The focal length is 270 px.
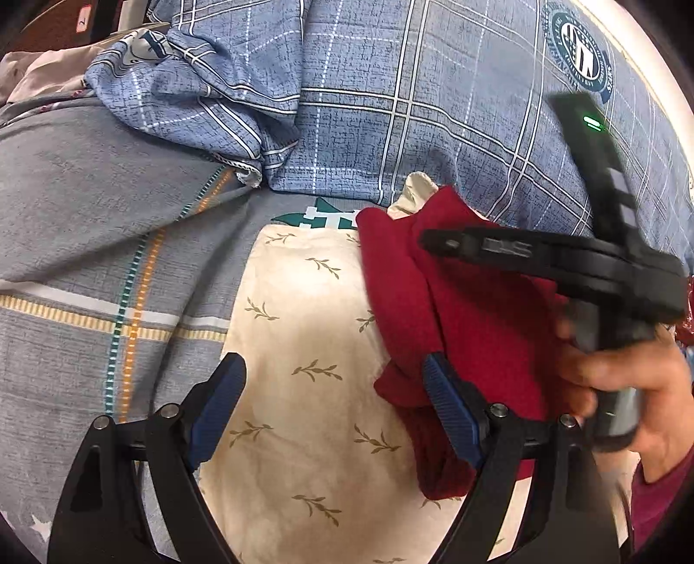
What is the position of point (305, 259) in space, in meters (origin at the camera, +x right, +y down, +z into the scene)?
(-0.021, -0.017, 0.191)

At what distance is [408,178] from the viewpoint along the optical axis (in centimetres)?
25.7

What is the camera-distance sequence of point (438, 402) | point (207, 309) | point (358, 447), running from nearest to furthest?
point (438, 402), point (358, 447), point (207, 309)

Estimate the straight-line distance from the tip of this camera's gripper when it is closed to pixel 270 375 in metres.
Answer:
0.04

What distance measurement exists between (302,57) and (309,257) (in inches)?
7.96

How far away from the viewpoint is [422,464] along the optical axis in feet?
0.35

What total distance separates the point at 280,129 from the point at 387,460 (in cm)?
27.5

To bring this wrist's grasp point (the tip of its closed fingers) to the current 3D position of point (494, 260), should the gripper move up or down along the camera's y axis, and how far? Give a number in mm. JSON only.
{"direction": "up", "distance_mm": 45}

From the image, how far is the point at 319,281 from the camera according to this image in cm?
17.9

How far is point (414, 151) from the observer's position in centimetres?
23.0

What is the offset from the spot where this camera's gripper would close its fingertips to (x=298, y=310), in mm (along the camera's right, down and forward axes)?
(-22, -18, 34)

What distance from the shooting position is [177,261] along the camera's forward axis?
147mm

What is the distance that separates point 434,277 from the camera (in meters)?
0.15

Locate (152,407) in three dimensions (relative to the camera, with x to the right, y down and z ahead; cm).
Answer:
(-10.5, 7.1, 11.5)

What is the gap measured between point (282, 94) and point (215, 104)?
2.39 inches

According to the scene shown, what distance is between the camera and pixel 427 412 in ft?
0.39

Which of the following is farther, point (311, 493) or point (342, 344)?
point (342, 344)

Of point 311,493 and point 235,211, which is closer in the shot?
point 311,493

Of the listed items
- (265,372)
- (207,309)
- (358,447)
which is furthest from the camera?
(207,309)

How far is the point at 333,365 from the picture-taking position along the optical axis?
0.471 feet

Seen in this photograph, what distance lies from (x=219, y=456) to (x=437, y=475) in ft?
0.36

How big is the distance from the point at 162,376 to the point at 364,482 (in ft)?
0.42

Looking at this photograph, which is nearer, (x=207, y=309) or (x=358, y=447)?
(x=358, y=447)

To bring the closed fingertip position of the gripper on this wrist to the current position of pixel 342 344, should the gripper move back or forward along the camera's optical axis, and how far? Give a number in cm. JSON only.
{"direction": "forward", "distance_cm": 2.1}

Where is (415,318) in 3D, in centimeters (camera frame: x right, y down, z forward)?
(4.3, 1.9, 13.7)

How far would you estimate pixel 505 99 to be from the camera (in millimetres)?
188

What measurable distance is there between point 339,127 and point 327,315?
0.18 m
